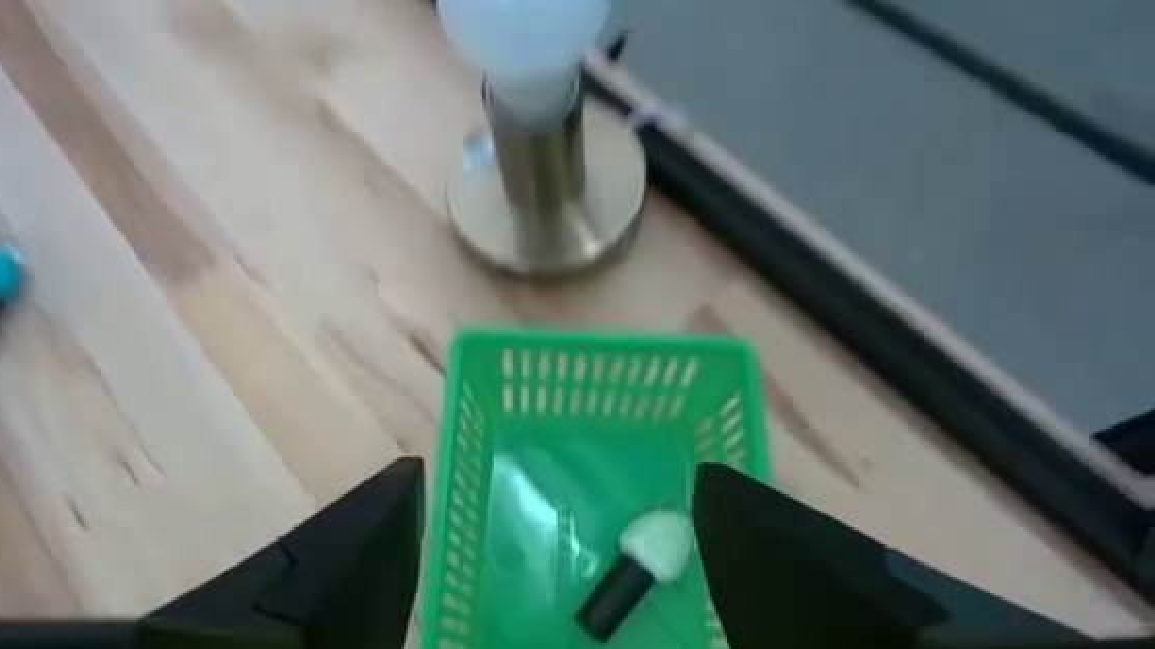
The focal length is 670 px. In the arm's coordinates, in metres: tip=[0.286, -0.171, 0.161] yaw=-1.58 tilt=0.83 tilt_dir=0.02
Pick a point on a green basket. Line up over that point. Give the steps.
Green basket: pixel (476, 514)
Where the gripper would land: (537, 616)
Gap right in the picture ≈ -0.023 m
Gap up in the picture ≈ 0.037 m
Picture right, in the arm's axes = (cos(yaw), sin(yaw)) = (cos(-1.58), sin(-1.58)) = (-0.009, -1.000)
Picture up, in the arm's axes = (-sin(yaw), cos(yaw)) = (1.000, -0.009)
Move = gap right * picture right + gap up * picture up = -0.023 * (-0.009, -1.000) + 0.037 * (1.000, -0.009) = (0.037, 0.023) m
Goal = tip + move = (0.286, -0.171) + (0.037, 0.023) = (0.323, -0.148) m
Length of the move = sqrt(0.037^2 + 0.023^2) = 0.044 m
Lined up already (within 0.02 m)? 0.044 >= 0.02, so no
